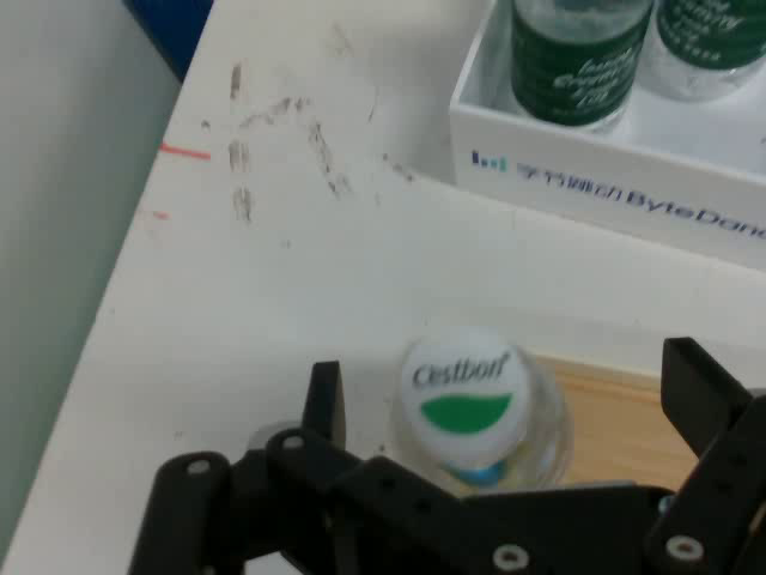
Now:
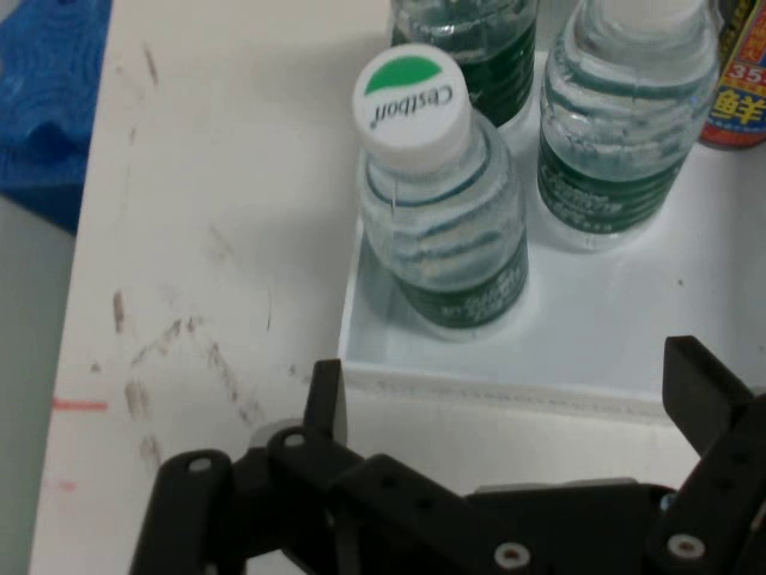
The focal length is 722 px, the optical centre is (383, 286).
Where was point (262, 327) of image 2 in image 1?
[365, 117]
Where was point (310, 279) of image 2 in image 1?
[418, 84]
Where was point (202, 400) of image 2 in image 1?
[297, 168]
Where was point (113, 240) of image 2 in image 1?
[243, 20]
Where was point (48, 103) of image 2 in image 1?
out of view
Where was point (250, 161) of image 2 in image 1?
out of view
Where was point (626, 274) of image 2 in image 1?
[717, 126]
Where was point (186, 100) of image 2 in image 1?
out of view
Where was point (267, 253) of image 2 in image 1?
[382, 55]
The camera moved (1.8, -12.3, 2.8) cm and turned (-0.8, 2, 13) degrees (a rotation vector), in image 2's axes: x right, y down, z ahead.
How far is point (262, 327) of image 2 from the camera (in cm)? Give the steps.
Match in image 1: (365, 117)
Lens distortion: small
Corrected for the turn = (365, 117) rotated by (0.8, -2, -13) degrees = (301, 117)
Shift in y = 117 - 327 = -210 px
Pixels from centre = 117 - 286 = -169 px
Depth = (focal length * move down - pixels from centre * move ahead) / shift = (722 * (-12.3) - (-169) * 2.8) / (-210) = (-8880.6 - (-473.2)) / (-210) = -8407.4 / (-210) = 40.0 cm
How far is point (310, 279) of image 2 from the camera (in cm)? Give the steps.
Match in image 1: (418, 84)
Lens distortion: small
Corrected for the turn = (418, 84) rotated by (0.8, -2, -13) degrees = (345, 73)
Shift in y = 73 - 279 = -206 px
Pixels from centre = 73 - 286 = -213 px
Depth = (focal length * move down - pixels from centre * move ahead) / shift = (722 * (-12.3) - (-213) * 2.8) / (-206) = (-8880.6 - (-596.4)) / (-206) = -8284.2 / (-206) = 40.2 cm
